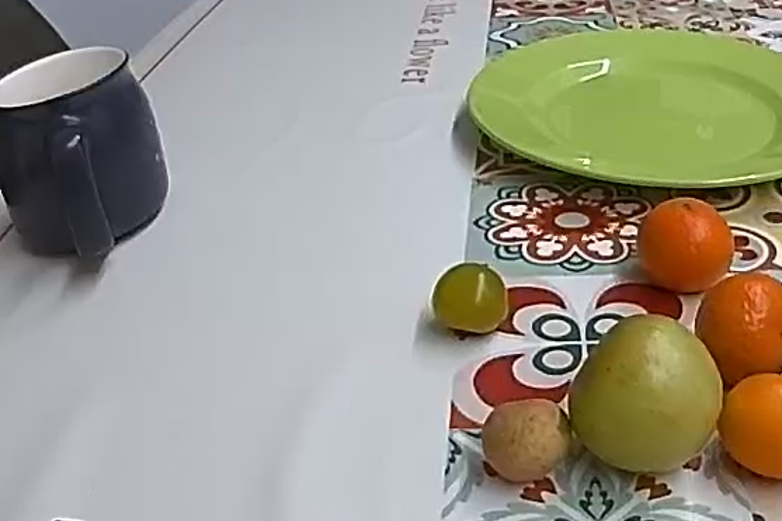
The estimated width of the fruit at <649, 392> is forty-six millimetres.
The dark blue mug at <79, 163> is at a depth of three hundred fifty-seven millimetres.
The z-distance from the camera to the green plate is four hundred ninety-three millimetres.
